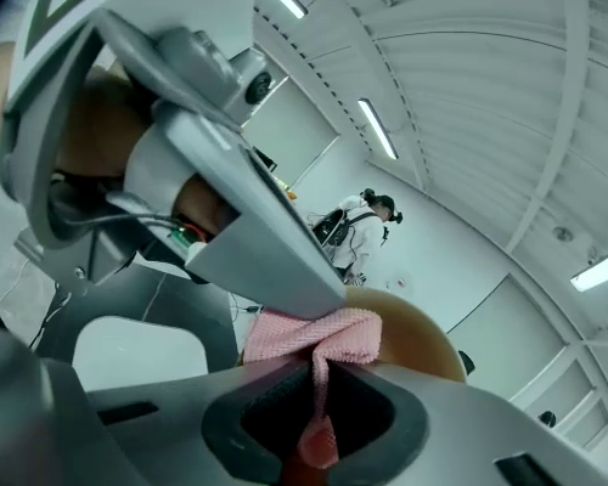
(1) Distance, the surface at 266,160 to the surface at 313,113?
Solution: 1.50 m.
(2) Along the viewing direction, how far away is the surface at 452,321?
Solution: 2.14 m.
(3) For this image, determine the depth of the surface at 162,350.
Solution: 0.32 m.
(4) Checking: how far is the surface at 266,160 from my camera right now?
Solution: 3.41 m.
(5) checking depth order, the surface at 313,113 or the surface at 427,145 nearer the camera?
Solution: The surface at 427,145.
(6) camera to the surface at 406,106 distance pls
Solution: 1.95 m.
